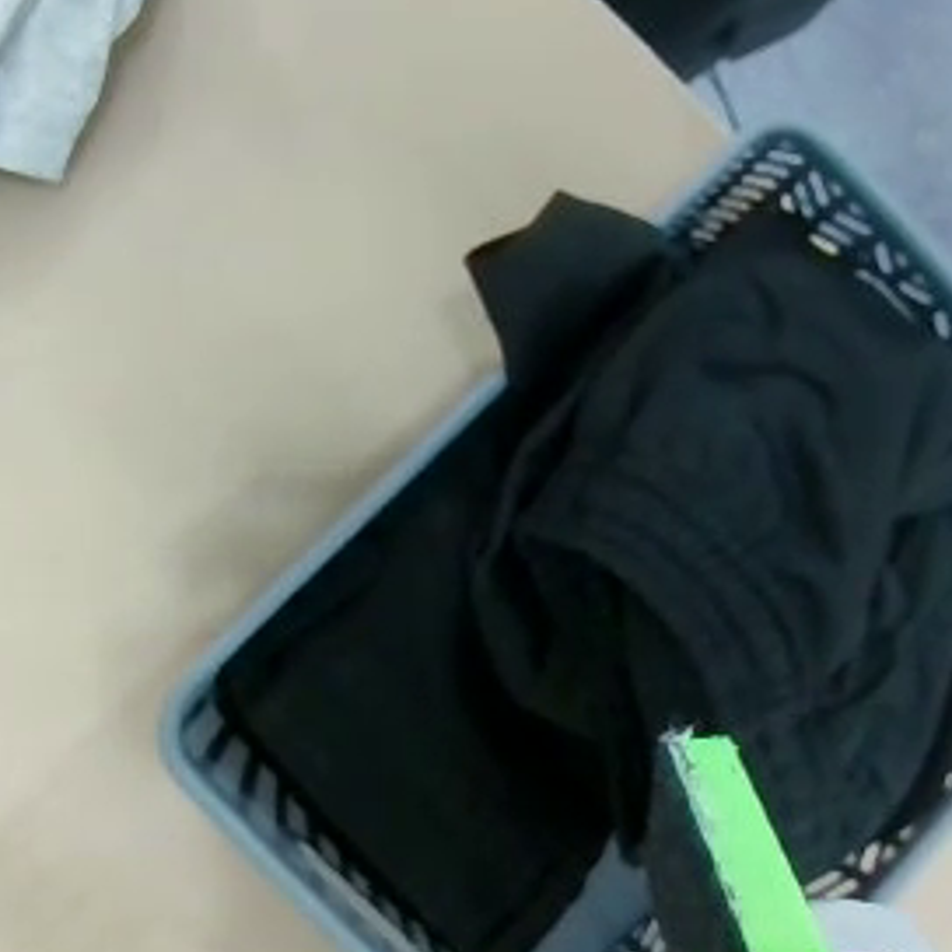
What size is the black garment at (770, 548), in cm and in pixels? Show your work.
Actual size ≈ 17.2 cm
Endpoints: (606, 759), (936, 337)
Size in pixels = sqrt((936 - 606)^2 + (759 - 337)^2) = 536 px
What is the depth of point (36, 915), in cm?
48.7
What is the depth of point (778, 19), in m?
0.778
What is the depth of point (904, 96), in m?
1.517
